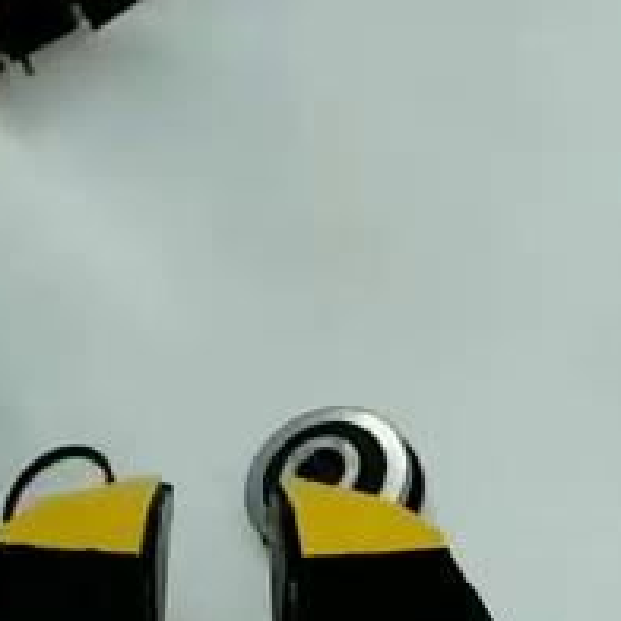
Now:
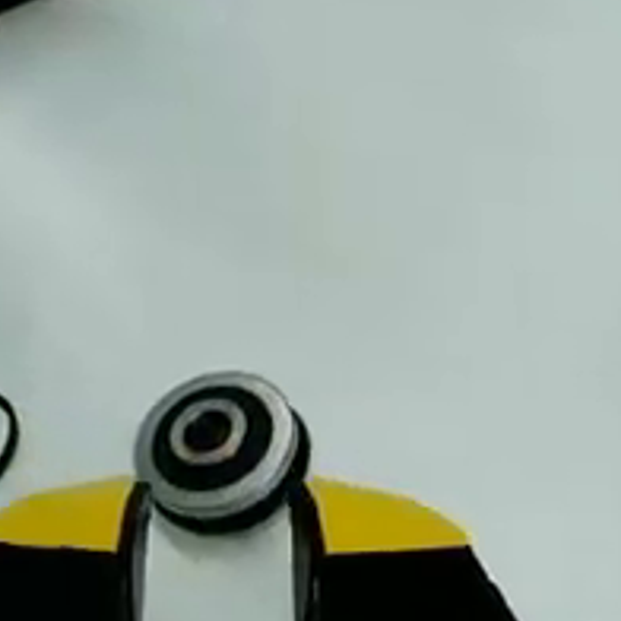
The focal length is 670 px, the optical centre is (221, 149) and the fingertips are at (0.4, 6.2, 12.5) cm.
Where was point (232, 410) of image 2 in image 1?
[334, 444]
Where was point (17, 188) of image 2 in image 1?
[70, 230]
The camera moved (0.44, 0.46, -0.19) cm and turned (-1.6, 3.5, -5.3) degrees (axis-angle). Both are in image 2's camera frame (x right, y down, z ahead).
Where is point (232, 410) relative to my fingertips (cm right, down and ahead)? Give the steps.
Same point in image 1: (334, 444)
Lens distortion: too large to triangulate
Depth ≈ 15.8 cm
Right of the camera ≈ 0.3 cm
Down from the camera ≈ 6.5 cm
From the fingertips = (right, down, depth) - fingertips = (0.3, 6.5, 15.8) - (0.4, 6.2, 12.5) = (-0.1, 0.3, 3.3) cm
Would closing now pinch that exact spot? no
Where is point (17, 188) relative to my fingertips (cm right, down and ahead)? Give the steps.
Same point in image 1: (70, 230)
Lens distortion: small
Corrected for the turn = (70, 230) rotated by (1.6, -3.5, 5.3) degrees = (21, 196)
Parallax in y = 196 - 188 = 8 px, too small to triangulate
Depth ≈ 33.1 cm
Right of the camera ≈ -10.5 cm
Down from the camera ≈ 2.0 cm
From the fingertips = (right, down, depth) - fingertips = (-10.5, 2.0, 33.1) - (0.4, 6.2, 12.5) = (-10.9, -4.2, 20.6) cm
Would closing now pinch that exact spot? no
